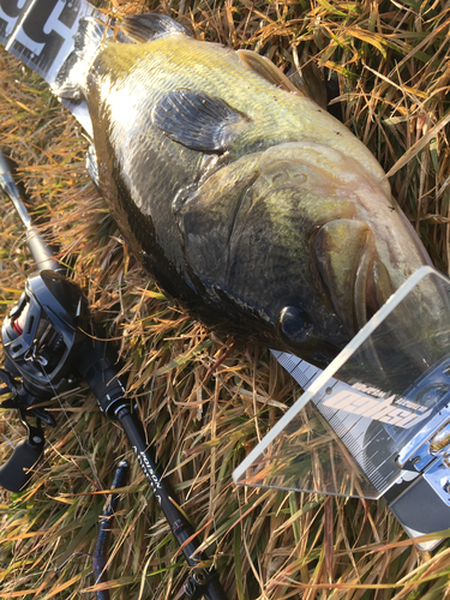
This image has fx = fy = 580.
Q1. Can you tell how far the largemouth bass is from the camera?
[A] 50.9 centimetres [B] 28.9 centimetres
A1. A

